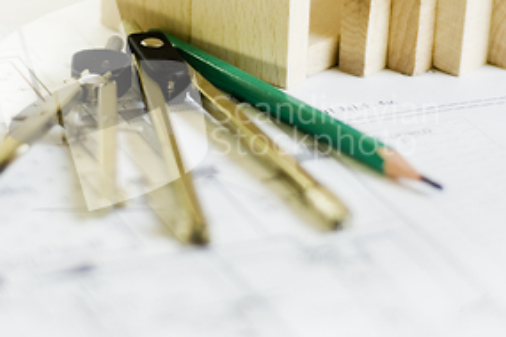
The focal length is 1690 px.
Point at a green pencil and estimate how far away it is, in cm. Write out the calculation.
Pixel: (299, 112)
Edges: (167, 34), (441, 187)
Apparent size = √((441 - 167)² + (187 - 34)²) = 314 px
Real size ≈ 9.3 cm
Distance = focal length · real size / apparent size = 1690 · 9.3 / 314 = 50.1 cm
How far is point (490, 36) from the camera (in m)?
0.549
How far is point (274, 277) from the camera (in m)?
0.444
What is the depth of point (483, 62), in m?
0.554
